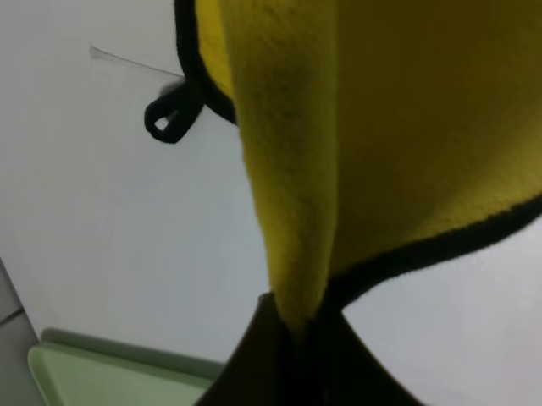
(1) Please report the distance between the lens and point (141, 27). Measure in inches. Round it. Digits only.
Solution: 10
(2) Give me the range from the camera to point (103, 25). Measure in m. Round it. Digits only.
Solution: 0.27
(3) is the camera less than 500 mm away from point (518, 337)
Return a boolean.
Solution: true
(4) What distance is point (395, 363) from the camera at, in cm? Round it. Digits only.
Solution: 26
